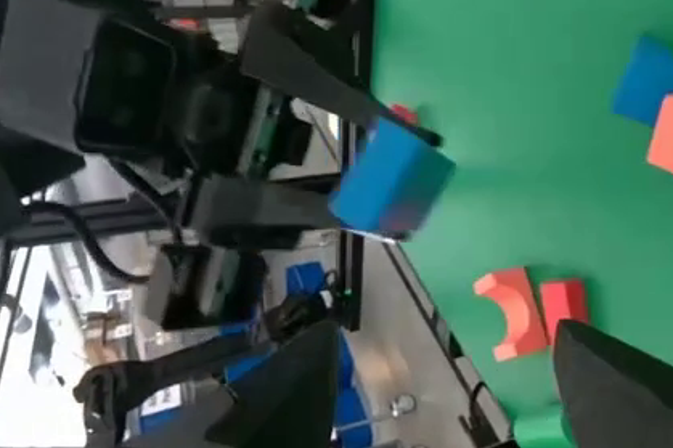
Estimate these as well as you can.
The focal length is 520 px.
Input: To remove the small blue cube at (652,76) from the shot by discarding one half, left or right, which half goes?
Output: right
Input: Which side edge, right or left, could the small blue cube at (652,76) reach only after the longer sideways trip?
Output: left
